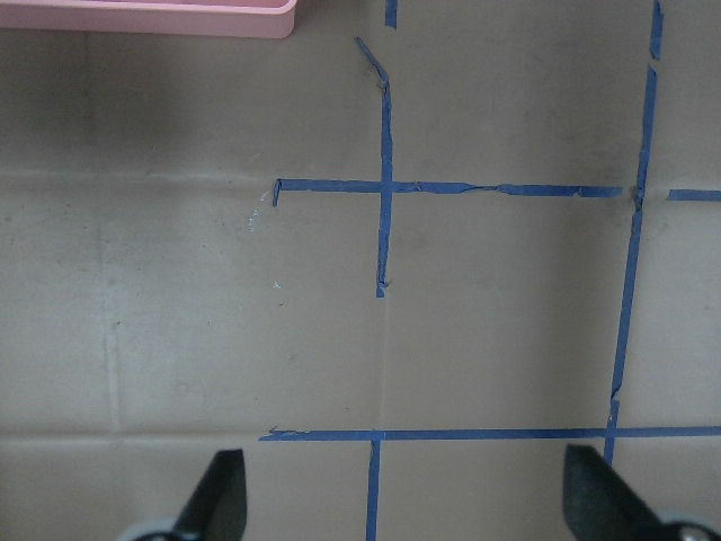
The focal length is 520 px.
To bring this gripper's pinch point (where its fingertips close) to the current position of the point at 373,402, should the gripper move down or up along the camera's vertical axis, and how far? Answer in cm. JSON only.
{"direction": "down", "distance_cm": 7.0}

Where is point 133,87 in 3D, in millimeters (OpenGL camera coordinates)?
(-194, 155, -442)

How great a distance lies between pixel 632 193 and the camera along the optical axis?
1.598 ft

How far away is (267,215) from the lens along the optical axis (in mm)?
468

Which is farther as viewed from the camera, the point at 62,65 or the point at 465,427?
the point at 465,427

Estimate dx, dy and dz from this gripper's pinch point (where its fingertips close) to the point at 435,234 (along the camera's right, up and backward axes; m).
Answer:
(0.055, 0.090, -0.321)

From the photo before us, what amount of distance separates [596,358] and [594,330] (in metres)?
0.029

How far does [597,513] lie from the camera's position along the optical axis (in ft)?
0.405

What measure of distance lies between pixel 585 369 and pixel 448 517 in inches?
8.03

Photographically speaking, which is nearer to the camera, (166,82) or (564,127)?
(166,82)

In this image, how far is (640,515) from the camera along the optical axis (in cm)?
11.0

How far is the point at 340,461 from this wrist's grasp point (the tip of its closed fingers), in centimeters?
37.9

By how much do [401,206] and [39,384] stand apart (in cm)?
37.1

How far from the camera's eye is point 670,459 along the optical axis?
539 mm

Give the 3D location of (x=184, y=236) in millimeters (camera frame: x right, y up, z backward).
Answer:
(-159, 31, -467)

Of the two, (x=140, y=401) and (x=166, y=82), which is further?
(x=140, y=401)

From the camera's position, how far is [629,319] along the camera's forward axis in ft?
1.670

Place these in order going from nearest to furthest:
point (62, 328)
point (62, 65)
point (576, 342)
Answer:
point (62, 65) → point (62, 328) → point (576, 342)

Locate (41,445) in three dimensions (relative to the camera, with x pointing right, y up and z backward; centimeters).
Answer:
(-30.4, -16.5, -49.2)

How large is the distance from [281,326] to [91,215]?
7.55 inches

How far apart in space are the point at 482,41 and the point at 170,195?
0.996 ft

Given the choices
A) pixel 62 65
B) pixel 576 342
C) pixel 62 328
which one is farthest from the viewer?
pixel 576 342

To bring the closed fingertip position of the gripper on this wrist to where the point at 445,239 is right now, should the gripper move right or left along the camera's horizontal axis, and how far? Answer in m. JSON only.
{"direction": "right", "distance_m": 0.065}

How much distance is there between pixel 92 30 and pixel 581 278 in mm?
483

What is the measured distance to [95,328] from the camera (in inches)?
18.73

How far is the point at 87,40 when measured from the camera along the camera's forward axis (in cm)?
43.3

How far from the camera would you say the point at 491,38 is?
45.4 centimetres
